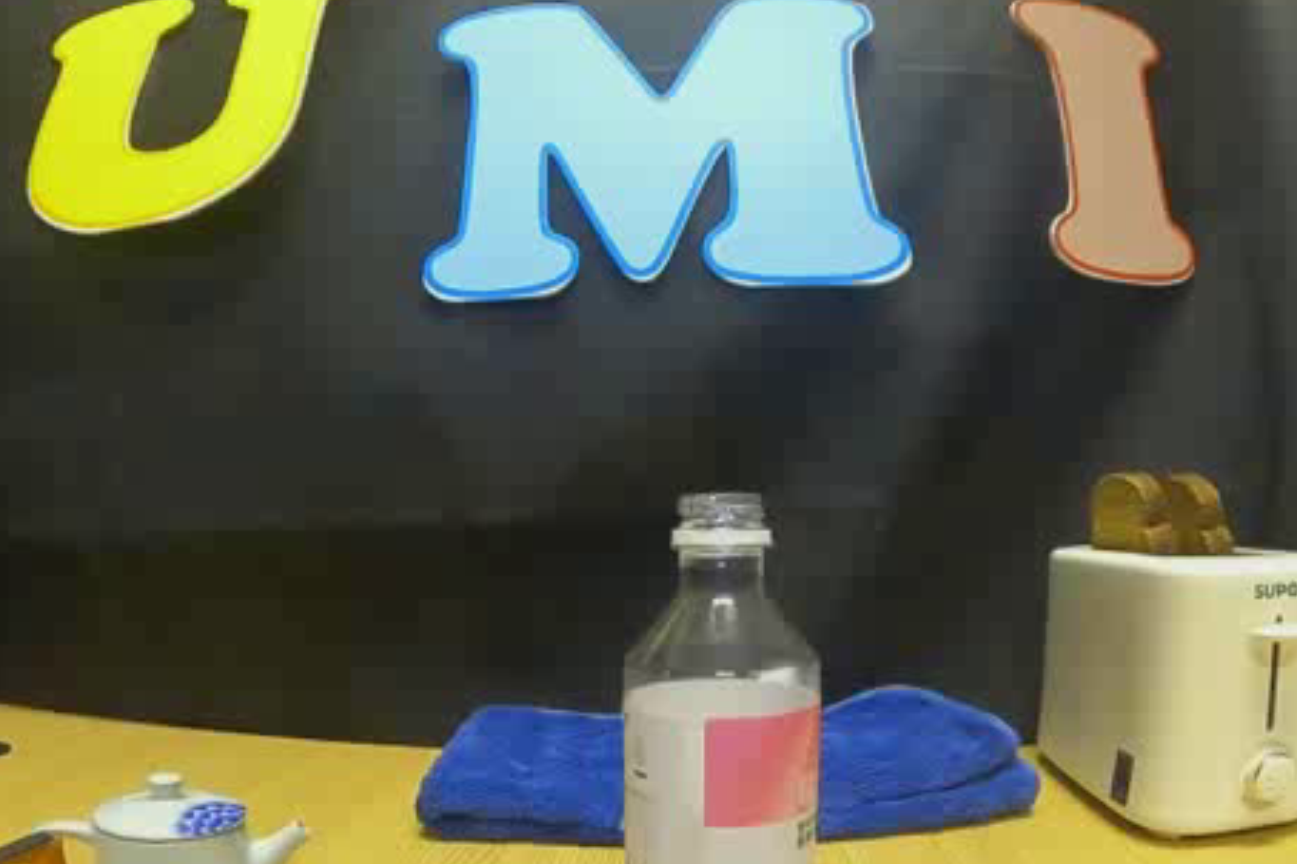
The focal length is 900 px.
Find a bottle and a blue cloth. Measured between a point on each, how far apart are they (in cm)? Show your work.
Bottle: at (719, 668), depth ≈ 23.9 cm
Blue cloth: at (922, 762), depth ≈ 47.6 cm
Difference across the image ≈ 17.0 cm
Depth difference = 47.6 − 23.9 = 23.7 cm
Straight-line distance = √(difference across the image² + depth difference²) = √(17.0² + 23.7²) = 29.2 cm
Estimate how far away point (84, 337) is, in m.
0.627
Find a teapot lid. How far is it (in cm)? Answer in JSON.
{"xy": [161, 811], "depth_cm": 28.2}
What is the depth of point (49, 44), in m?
0.617
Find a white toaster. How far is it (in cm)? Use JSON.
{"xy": [1187, 640], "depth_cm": 37.9}
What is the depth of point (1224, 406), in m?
0.624
